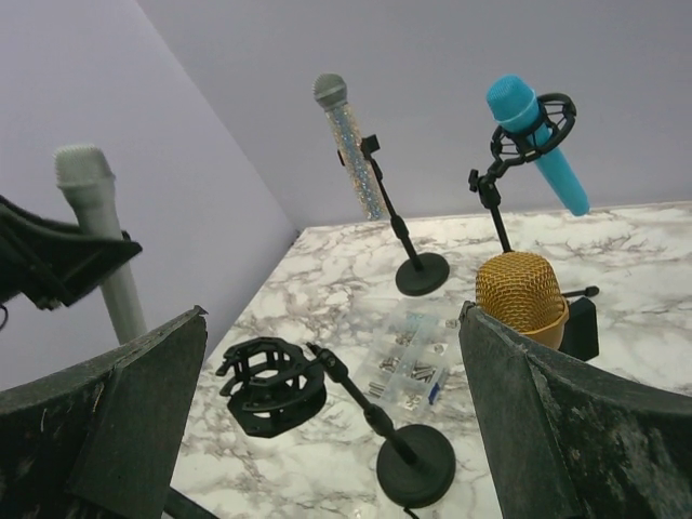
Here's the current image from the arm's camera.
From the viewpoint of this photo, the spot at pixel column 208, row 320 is 1025mm away.
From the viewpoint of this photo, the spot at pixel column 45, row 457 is 71mm away.
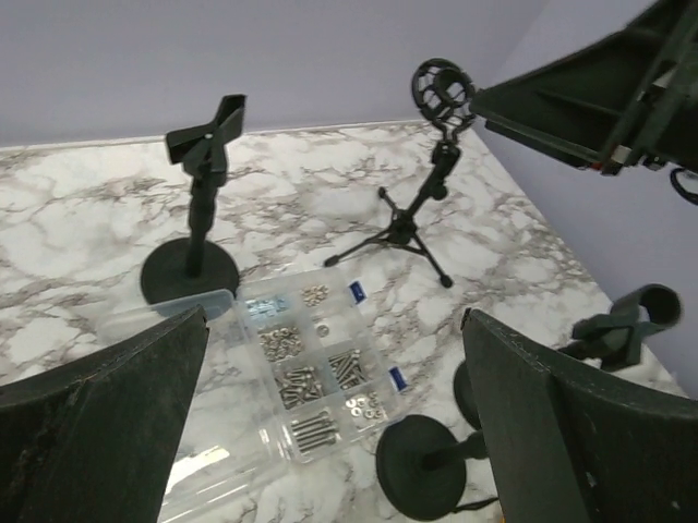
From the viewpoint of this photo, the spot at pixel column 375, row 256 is 629mm away.
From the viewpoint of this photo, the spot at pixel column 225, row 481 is 401mm away.
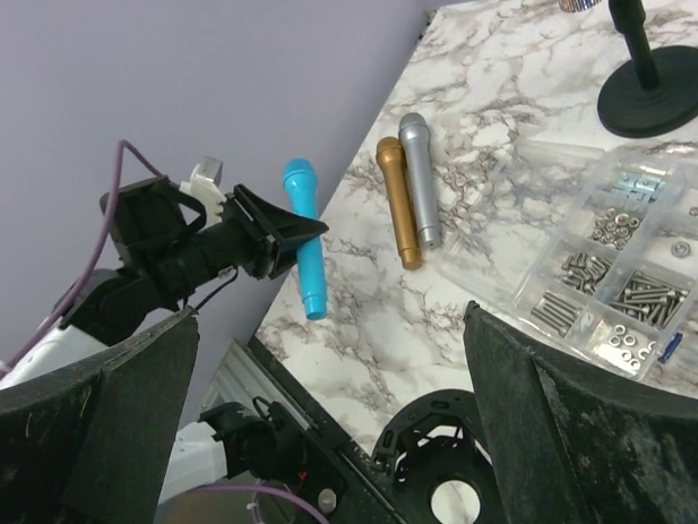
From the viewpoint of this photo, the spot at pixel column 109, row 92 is 612mm away.
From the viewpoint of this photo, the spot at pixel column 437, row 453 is 288mm away.
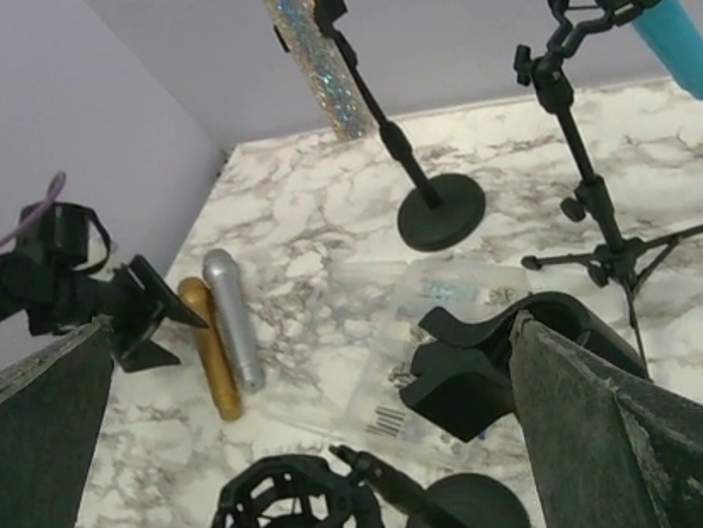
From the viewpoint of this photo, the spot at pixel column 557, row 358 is 121mm away.
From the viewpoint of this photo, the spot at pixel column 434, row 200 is 782mm away.
